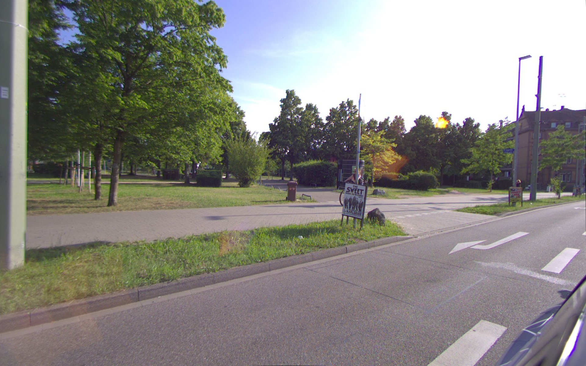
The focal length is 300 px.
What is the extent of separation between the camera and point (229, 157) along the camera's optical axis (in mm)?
28065

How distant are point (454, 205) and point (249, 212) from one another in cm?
1188

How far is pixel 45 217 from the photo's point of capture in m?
7.39

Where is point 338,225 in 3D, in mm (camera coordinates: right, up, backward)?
(1236, -1099, -8255)

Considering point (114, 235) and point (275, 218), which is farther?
point (275, 218)

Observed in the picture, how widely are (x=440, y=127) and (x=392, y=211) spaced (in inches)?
1916

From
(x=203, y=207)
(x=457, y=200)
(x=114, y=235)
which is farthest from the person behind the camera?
(x=457, y=200)

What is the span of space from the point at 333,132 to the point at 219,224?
44.4 meters

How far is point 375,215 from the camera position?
9387mm

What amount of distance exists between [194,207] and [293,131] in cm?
3537

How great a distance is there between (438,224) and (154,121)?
10534mm

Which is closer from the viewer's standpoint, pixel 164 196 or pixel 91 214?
pixel 91 214

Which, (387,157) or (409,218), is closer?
(409,218)

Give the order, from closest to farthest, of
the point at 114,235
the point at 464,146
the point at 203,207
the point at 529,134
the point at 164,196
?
the point at 114,235, the point at 203,207, the point at 164,196, the point at 464,146, the point at 529,134

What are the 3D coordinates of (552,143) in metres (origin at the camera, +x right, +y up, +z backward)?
(25.95, 3.77, -30.63)

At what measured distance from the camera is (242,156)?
26.6m

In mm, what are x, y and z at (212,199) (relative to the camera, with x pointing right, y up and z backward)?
(-3523, -706, -13157)

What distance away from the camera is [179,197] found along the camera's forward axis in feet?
46.9

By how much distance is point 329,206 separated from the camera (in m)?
12.7

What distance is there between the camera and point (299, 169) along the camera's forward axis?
3550 centimetres

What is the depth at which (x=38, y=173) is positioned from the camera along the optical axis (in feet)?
116

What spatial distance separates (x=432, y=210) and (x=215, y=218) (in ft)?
32.3

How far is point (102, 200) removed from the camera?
39.5 ft
